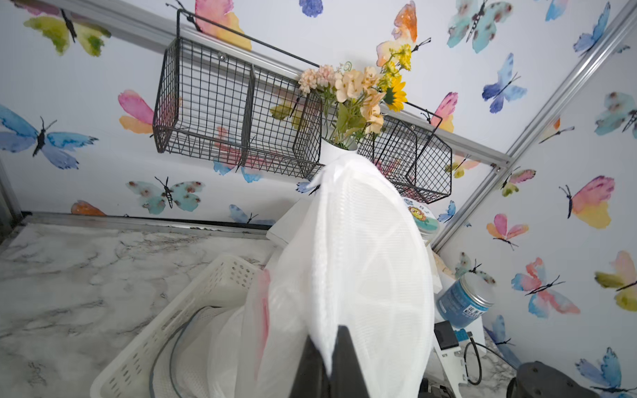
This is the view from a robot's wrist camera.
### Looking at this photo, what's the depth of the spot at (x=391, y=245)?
About 137 millimetres.

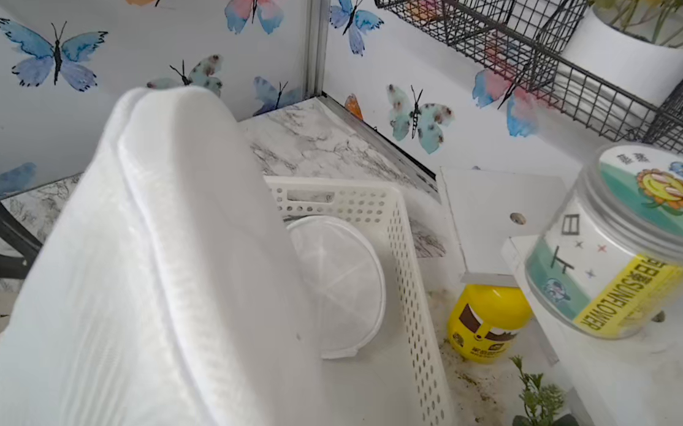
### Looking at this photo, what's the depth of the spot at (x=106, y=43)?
About 651 millimetres.

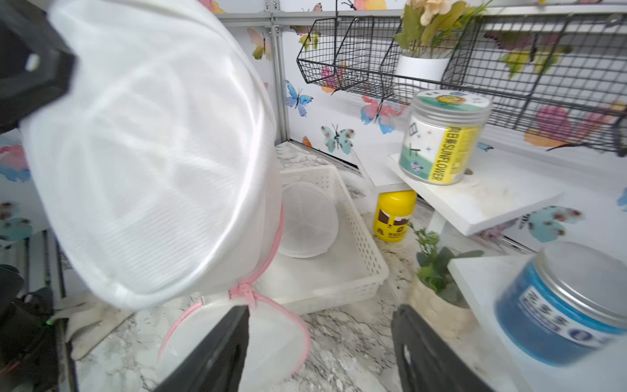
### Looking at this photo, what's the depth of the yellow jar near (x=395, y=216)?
About 433 millimetres.

